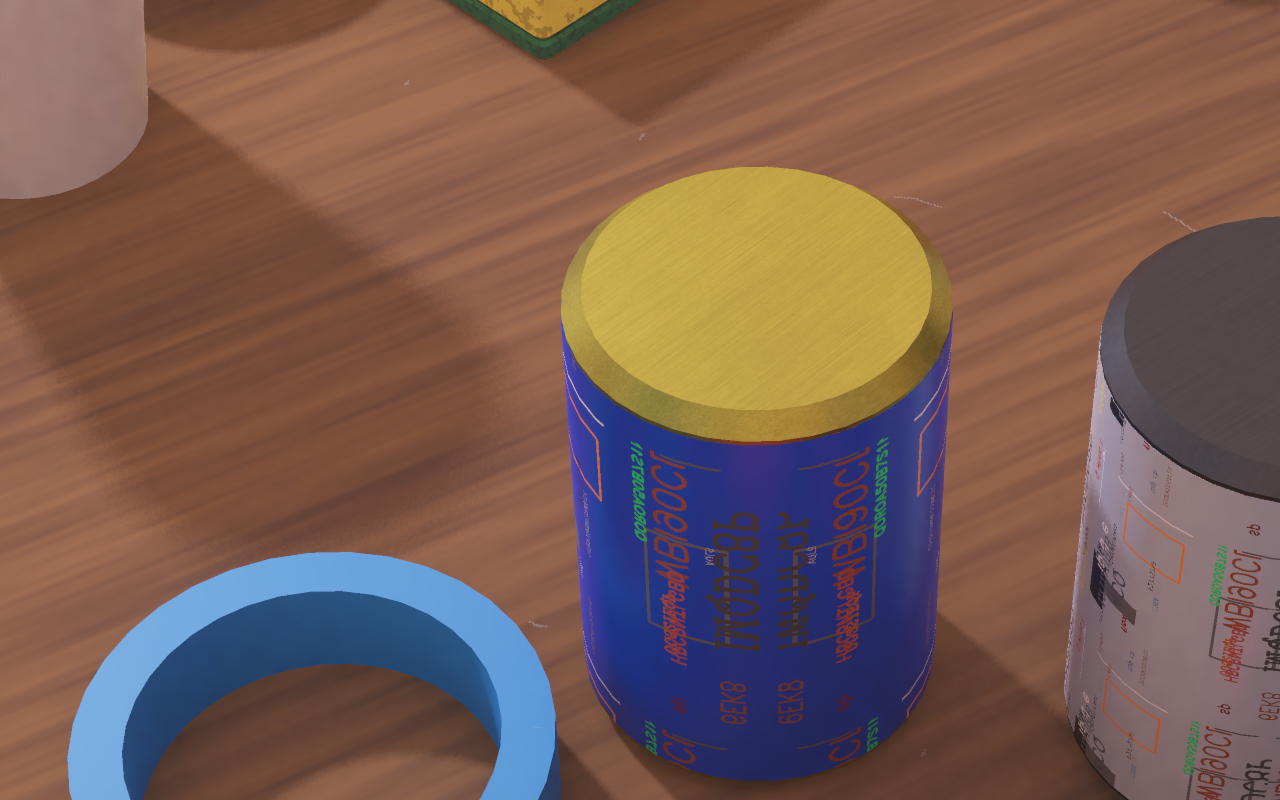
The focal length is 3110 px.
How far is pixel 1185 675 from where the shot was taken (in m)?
0.590

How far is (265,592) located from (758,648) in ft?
0.364

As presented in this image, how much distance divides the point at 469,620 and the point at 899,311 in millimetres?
122

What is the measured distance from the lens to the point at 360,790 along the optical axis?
64.2cm

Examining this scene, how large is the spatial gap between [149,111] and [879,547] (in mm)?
282

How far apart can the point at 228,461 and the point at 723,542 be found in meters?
0.167

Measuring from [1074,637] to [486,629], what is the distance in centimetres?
12.0

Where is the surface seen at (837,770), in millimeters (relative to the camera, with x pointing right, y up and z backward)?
(41, -76, -641)

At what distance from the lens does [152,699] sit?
2.092 ft

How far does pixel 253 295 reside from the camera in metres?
0.745

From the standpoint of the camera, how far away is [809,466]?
0.567m

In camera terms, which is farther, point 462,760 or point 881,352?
point 462,760

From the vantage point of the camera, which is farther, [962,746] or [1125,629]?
[962,746]

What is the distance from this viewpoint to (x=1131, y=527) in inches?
22.74

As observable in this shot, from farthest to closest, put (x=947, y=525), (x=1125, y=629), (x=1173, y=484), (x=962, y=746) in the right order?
1. (x=947, y=525)
2. (x=962, y=746)
3. (x=1125, y=629)
4. (x=1173, y=484)

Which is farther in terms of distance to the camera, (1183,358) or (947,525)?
(947,525)

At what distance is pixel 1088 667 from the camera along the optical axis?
0.619m

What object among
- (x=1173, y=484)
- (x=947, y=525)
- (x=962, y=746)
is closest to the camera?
(x=1173, y=484)

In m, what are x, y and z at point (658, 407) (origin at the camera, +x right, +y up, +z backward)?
(0.003, -0.001, -0.565)

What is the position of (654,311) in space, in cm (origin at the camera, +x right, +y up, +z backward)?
(0.3, 1.7, -58.0)

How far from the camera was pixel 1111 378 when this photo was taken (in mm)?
568

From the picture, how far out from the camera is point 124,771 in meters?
0.620

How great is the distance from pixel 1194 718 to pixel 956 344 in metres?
0.152
